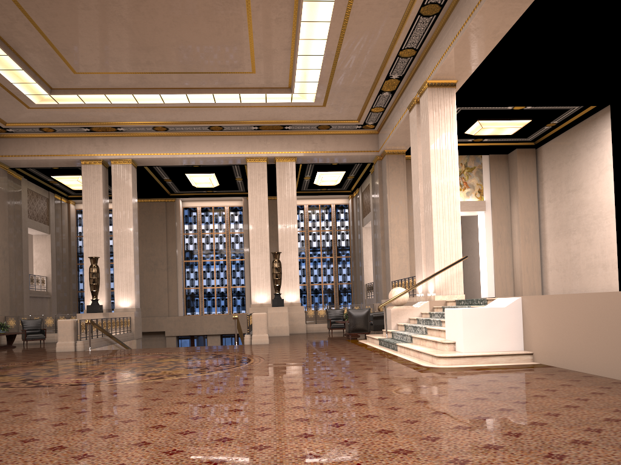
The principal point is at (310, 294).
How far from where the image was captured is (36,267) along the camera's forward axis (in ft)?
76.0

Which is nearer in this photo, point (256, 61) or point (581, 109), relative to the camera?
point (256, 61)

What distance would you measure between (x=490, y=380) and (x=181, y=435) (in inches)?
147

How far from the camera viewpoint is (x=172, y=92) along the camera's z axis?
1566 cm

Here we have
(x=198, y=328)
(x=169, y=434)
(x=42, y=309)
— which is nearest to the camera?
(x=169, y=434)

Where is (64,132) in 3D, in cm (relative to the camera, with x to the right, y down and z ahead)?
(-850, -557, 1847)

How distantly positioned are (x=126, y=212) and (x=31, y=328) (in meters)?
4.97

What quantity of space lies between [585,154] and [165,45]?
12518 mm

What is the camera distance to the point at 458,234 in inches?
512

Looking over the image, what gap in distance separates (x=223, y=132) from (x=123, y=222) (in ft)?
15.6

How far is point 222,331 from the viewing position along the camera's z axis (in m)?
25.2

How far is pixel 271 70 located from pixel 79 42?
4838 millimetres

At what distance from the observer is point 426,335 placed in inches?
396

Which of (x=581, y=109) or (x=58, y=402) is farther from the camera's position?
(x=581, y=109)

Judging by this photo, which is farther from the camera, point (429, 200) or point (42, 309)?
point (42, 309)

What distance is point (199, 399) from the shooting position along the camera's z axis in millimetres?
5490

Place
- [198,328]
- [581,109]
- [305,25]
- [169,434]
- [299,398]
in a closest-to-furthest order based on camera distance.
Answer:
[169,434]
[299,398]
[305,25]
[581,109]
[198,328]

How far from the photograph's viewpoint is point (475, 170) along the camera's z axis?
19.8 meters

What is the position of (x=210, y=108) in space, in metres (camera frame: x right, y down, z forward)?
(-3.16, -5.87, 16.92)

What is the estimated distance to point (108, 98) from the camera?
15848 millimetres

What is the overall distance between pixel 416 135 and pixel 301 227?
12.9m

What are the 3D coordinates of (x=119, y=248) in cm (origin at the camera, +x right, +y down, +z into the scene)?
(-672, -159, 1875)

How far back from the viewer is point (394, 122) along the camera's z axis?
55.3 ft
